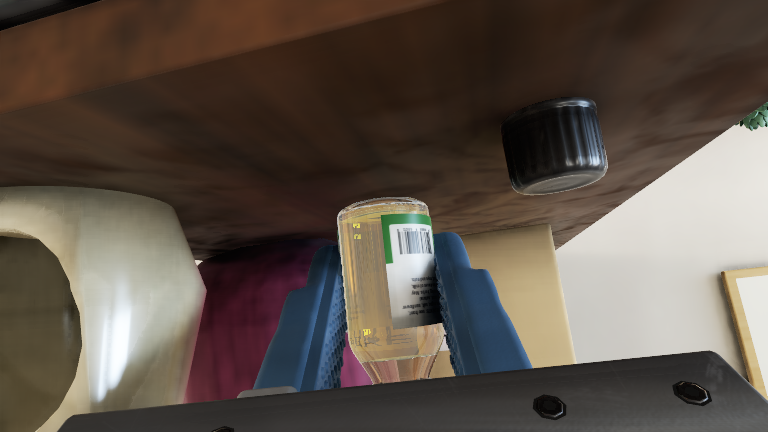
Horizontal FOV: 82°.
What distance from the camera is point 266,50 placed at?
7.2 cm

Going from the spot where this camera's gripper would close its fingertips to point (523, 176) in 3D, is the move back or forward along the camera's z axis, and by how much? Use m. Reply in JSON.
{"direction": "back", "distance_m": 0.057}

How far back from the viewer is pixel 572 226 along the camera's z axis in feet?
1.06

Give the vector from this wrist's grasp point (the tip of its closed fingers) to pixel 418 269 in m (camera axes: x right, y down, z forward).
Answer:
(0.009, -0.001, -0.026)

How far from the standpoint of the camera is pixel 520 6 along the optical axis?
69mm

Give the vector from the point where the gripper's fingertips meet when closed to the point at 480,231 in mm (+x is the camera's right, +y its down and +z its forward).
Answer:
(63, -7, 135)

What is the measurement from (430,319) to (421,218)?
3.2cm

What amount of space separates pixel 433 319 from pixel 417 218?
1.26 inches

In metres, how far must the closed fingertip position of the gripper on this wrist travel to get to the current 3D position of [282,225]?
0.07

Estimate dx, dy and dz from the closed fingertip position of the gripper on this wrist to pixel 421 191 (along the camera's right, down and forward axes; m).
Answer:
(0.013, -0.027, 0.011)

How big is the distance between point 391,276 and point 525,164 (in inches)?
2.07

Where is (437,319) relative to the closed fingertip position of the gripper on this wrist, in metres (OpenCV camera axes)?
(0.015, 0.015, -0.025)

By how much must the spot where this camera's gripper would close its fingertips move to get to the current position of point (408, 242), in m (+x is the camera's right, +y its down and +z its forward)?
(0.006, -0.009, -0.025)

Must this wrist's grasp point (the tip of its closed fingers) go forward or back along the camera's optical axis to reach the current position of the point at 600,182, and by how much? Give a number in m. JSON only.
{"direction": "forward", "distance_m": 0.031}

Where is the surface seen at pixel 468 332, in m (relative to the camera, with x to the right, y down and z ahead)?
(0.020, 0.028, 0.105)

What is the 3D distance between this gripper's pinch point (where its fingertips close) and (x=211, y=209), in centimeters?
7.0

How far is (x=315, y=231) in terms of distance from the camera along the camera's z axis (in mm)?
232

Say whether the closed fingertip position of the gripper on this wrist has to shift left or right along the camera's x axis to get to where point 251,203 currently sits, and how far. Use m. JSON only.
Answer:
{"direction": "left", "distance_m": 0.051}

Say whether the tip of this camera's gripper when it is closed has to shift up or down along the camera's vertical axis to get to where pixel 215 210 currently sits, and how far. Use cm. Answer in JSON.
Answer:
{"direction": "up", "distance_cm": 1.9}

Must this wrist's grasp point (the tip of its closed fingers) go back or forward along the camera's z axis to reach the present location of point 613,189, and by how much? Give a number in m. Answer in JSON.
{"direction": "forward", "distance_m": 0.048}
